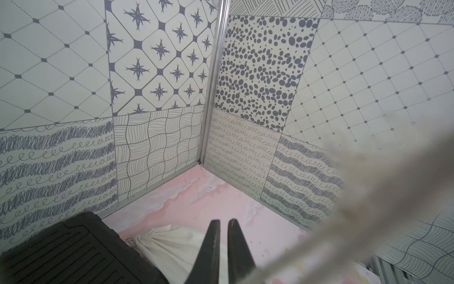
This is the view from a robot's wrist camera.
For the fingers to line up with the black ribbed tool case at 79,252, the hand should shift 0.270m left.
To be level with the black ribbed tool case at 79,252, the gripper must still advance 0.113m.
